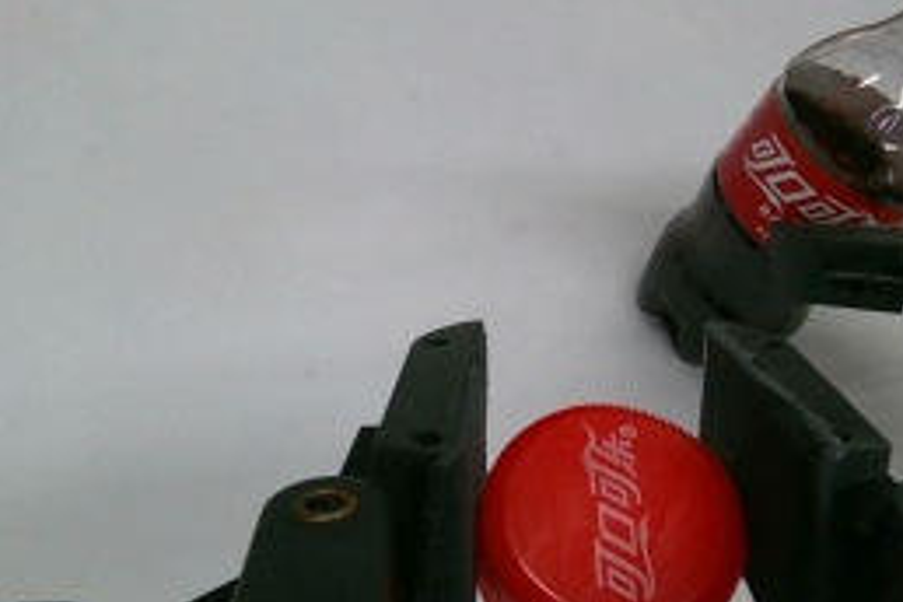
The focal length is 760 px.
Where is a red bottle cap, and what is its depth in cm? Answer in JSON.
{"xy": [607, 547], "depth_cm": 8.4}
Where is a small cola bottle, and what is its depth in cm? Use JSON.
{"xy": [817, 155], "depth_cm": 22.3}
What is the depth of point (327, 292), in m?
0.243
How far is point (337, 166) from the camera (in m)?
0.266
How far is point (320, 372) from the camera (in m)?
0.230
